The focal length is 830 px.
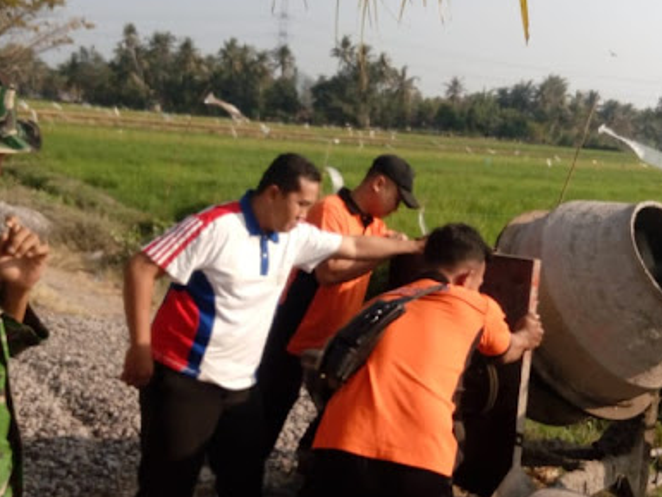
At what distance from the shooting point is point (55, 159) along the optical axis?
2194 centimetres

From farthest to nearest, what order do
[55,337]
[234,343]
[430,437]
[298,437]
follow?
[55,337] > [298,437] > [234,343] > [430,437]

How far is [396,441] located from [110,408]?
326 centimetres

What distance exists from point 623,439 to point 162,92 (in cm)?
7132

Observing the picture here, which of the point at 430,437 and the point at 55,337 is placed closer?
the point at 430,437

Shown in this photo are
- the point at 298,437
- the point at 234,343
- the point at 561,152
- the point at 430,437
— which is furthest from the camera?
the point at 561,152

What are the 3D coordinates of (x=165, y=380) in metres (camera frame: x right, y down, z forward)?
(-0.61, 0.49, 3.05)

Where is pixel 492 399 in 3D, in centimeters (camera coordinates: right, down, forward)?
(65, 61, 327)

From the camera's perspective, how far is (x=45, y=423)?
5.01 meters

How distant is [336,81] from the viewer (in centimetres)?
6296

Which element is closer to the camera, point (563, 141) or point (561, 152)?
point (561, 152)

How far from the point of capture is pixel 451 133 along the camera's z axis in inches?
2842

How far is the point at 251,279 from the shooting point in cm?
311

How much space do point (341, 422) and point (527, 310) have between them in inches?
39.7

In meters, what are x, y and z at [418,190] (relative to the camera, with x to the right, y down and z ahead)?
(2.17, -1.44, 20.36)

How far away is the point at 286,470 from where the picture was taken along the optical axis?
493cm

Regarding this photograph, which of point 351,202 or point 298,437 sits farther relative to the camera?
point 298,437

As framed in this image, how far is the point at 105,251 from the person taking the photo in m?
11.2

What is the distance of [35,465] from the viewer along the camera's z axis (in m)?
4.51

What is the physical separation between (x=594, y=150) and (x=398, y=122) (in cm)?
2031

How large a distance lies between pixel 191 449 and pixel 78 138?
90.6 feet

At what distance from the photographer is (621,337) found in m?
3.35

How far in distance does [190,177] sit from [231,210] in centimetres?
1684
